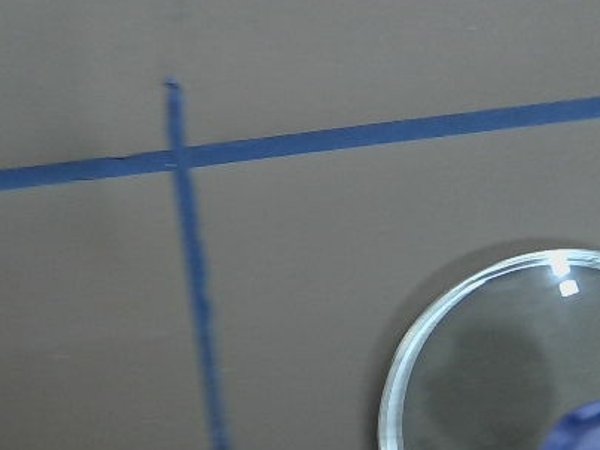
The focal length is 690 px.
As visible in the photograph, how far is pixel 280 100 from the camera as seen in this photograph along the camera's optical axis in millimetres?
325

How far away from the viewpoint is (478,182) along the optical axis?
0.332 meters

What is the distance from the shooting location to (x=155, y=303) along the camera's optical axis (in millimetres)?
326

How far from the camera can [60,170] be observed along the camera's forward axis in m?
0.320

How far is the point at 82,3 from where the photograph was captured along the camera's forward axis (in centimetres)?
31.7

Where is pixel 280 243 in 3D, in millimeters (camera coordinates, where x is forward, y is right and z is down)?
(328, -9, 9)

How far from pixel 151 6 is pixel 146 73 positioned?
3.1 centimetres

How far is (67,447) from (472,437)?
195 mm

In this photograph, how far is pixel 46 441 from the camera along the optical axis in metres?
0.326

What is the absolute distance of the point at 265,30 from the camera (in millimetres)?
323

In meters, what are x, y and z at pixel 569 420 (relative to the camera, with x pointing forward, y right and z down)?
(0.340, 0.129, 0.094)

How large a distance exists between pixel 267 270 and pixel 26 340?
0.393 ft

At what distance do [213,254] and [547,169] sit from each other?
0.163 meters

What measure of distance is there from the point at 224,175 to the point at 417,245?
3.84 inches

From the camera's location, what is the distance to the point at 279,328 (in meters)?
0.330

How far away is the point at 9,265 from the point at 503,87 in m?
0.248

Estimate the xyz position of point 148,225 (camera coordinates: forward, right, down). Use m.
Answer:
(0.324, -0.072, 0.000)

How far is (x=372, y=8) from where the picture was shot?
1.067ft
